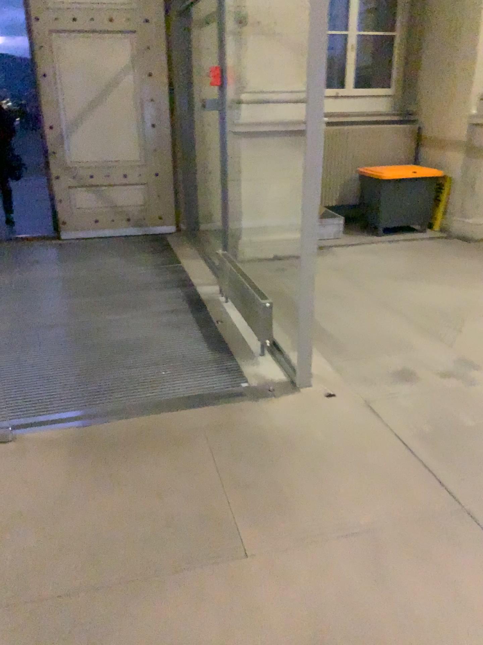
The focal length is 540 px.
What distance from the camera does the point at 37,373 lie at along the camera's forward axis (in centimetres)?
322

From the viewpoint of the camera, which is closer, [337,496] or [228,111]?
[337,496]

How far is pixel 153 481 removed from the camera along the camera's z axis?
2.29 m

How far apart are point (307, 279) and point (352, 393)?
2.65ft

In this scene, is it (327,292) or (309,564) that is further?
(327,292)

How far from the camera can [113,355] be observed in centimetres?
342

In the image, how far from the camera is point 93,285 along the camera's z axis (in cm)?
467

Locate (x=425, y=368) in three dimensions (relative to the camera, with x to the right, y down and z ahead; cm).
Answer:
(111, 32, 323)

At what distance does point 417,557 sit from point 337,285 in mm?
2972

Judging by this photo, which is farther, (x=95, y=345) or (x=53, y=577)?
(x=95, y=345)

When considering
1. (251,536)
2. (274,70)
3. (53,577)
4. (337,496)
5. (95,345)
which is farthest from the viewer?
(274,70)

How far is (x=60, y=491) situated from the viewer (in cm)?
223

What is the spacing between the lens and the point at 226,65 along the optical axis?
4.08 meters

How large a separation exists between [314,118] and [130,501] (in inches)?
148

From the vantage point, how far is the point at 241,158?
4.99 m

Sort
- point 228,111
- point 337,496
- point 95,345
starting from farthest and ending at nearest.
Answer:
1. point 228,111
2. point 95,345
3. point 337,496

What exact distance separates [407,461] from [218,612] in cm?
111

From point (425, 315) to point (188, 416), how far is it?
212 centimetres

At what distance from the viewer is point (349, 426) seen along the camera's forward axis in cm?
268

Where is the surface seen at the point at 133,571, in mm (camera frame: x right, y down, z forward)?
(-369, 883, 1849)

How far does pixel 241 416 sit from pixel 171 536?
2.85 feet

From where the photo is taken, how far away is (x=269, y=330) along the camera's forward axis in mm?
3486

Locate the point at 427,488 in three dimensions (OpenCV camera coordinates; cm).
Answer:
(78, 72, 223)
